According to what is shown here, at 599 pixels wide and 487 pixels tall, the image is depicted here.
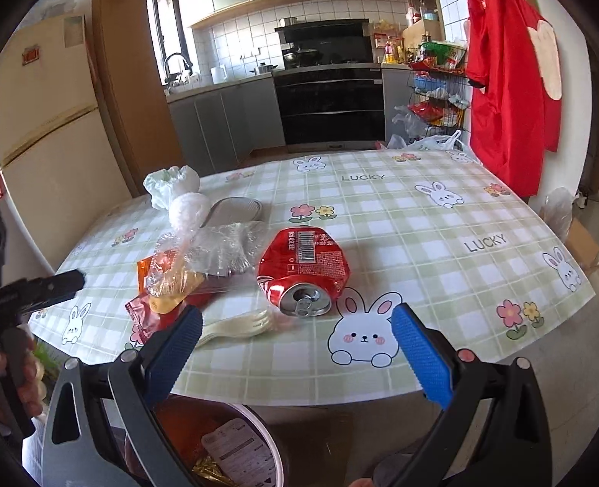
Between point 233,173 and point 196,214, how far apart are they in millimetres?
324

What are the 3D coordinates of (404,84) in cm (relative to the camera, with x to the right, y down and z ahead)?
(83.8, -125.9, 141.8)

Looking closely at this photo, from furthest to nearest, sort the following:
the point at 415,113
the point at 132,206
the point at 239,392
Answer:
the point at 415,113 → the point at 132,206 → the point at 239,392

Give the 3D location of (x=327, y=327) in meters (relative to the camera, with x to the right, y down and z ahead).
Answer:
(0.028, 0.086, 0.230)

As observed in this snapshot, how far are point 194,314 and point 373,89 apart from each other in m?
2.061

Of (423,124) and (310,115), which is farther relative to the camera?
(310,115)

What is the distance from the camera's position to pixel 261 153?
2.105 metres

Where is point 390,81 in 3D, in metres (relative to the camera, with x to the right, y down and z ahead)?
(0.730, -1.286, 1.444)

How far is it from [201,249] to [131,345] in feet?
0.553

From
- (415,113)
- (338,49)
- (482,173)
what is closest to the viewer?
(482,173)

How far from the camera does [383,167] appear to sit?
1.659 ft

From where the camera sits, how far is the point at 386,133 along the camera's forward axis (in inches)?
69.77

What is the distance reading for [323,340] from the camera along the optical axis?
22.0cm

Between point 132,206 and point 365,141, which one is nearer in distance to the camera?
point 132,206

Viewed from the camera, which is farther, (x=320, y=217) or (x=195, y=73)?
(x=195, y=73)

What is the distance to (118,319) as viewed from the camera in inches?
10.39

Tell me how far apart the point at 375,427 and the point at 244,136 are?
215.1 cm

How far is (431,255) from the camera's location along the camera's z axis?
28.0 cm

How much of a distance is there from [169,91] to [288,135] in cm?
119.4

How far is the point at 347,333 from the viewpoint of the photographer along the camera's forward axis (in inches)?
8.73

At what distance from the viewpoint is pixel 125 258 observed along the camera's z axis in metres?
0.384

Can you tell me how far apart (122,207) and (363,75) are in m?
1.880

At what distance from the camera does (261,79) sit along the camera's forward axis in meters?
1.648
